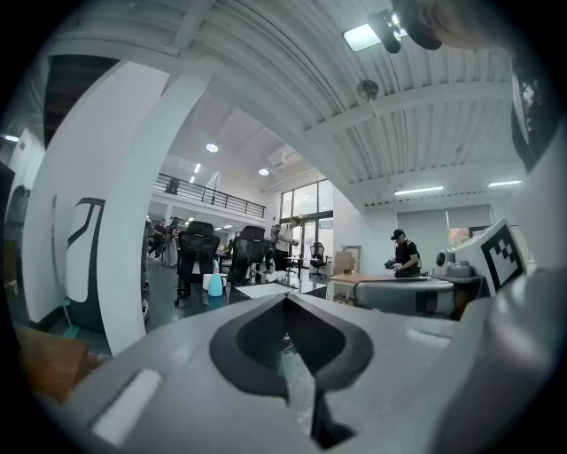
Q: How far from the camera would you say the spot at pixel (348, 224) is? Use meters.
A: around 5.03m
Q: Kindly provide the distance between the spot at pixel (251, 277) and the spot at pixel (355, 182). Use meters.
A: around 3.29m
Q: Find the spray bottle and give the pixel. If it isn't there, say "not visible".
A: (216, 285)
